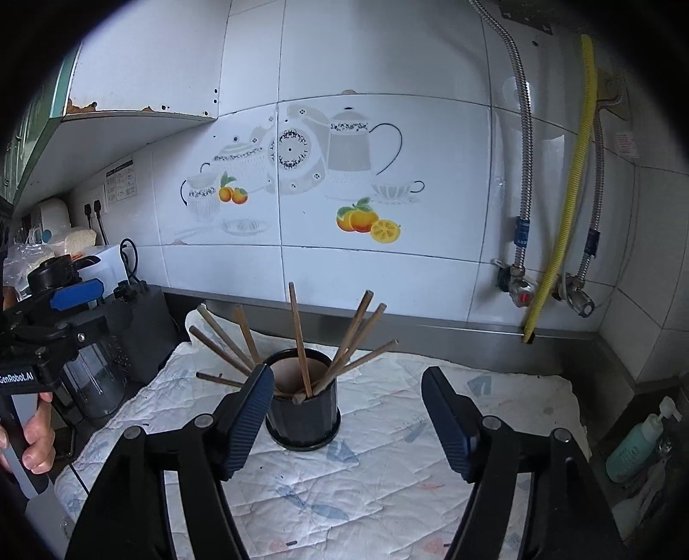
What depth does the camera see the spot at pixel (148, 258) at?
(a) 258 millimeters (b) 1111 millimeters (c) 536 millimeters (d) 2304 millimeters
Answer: c
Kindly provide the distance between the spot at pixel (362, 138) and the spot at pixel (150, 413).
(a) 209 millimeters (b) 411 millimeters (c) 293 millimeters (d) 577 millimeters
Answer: d
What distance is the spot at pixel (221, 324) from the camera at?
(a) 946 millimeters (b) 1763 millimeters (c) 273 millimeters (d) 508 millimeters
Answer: d
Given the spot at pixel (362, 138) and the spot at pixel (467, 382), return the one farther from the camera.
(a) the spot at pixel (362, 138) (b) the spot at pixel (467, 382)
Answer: b
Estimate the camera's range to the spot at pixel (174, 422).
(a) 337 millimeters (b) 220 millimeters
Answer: a
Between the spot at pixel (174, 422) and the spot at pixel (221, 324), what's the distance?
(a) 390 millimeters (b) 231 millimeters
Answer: b
